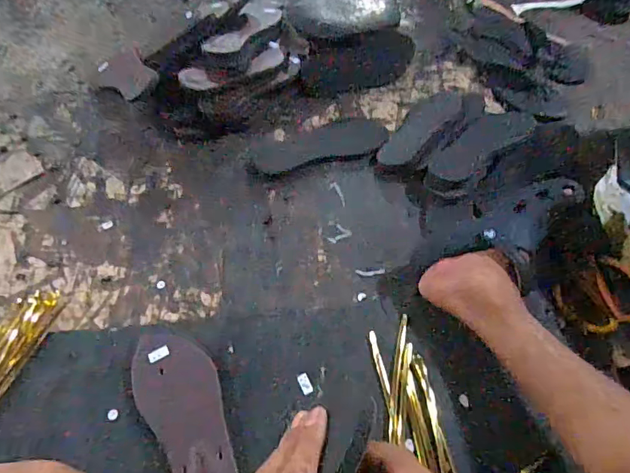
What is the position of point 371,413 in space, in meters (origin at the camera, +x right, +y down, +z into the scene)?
(0.068, 0.213, 0.537)

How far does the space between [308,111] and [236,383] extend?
49.8 cm

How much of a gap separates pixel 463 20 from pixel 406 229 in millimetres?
596

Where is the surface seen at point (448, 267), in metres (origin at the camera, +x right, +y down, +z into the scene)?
(0.175, 0.041, 0.582)

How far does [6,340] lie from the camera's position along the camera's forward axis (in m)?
0.622

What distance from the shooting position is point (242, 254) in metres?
0.672

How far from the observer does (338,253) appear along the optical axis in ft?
2.209

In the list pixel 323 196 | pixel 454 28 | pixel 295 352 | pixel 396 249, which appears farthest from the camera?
pixel 454 28

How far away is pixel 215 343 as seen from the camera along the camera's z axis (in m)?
0.597

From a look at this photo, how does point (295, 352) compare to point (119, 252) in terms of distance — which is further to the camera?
point (119, 252)

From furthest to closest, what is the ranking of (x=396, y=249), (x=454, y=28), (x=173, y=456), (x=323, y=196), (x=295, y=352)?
(x=454, y=28), (x=323, y=196), (x=396, y=249), (x=295, y=352), (x=173, y=456)

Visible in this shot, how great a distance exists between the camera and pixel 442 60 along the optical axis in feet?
2.984

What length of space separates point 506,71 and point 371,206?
433 mm

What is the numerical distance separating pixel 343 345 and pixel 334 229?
0.612ft

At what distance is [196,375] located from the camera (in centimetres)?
57.2

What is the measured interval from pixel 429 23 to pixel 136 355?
871 mm

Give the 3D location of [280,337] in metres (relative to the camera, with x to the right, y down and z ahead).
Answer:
(-0.045, 0.135, 0.603)

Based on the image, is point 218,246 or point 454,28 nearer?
point 218,246

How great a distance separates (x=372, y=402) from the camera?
1.786 feet

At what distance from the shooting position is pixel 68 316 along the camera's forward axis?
0.642 meters

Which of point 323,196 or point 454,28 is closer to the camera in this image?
point 323,196

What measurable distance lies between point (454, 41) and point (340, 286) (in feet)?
2.067

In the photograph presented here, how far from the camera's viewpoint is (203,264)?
0.676 m
